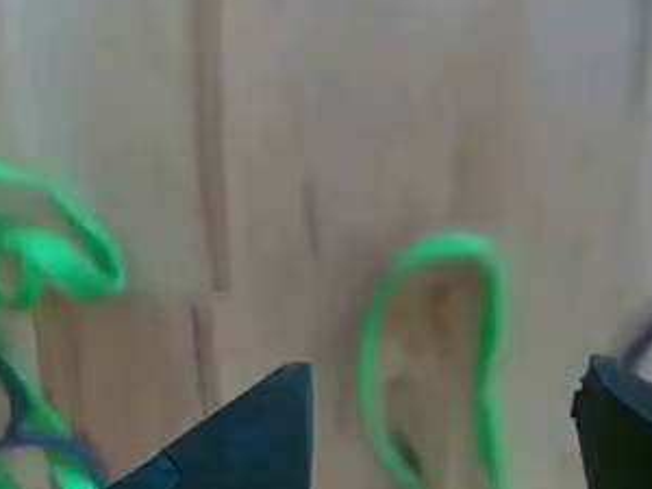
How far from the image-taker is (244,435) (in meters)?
0.077

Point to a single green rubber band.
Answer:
[440, 422]

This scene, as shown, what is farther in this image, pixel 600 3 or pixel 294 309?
pixel 294 309

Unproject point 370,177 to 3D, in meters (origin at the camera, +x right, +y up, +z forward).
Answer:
(0.009, 0.013, 0.134)

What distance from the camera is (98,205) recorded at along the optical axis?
14.6cm

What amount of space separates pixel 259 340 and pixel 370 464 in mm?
34

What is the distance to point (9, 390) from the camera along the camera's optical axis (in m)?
0.157

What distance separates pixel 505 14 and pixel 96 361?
0.107m

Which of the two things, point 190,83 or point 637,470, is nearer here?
point 637,470

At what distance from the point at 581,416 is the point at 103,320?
98mm

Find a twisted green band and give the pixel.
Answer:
(53, 255)

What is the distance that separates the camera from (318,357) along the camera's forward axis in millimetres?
142

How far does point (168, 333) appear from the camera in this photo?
14.7 centimetres

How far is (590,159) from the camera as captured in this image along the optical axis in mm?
125

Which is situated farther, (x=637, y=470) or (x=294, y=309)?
(x=294, y=309)

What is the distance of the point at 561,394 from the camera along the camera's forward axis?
0.436 feet

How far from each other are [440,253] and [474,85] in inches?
1.24

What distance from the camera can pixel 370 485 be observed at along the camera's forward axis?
144 millimetres

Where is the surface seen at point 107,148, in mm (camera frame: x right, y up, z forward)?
(-42, 19, 143)
